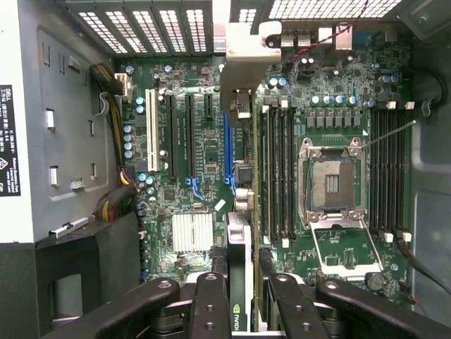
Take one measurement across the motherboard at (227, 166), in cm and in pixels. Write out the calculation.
Real span ≈ 31.2 cm
Edges: (127, 166), (407, 166)
Span in pixels = 407 - 127 = 280 px
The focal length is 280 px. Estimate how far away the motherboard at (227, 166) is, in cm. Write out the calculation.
Distance = focal length * real span / span in pixels = 280 * 31.2 / 280 = 31.2 cm
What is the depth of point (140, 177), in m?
0.298
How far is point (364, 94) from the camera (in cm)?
30.6
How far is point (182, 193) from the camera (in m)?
0.307
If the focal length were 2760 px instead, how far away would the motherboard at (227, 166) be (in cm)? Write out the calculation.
Distance = focal length * real span / span in pixels = 2760 * 31.2 / 280 = 307.5 cm
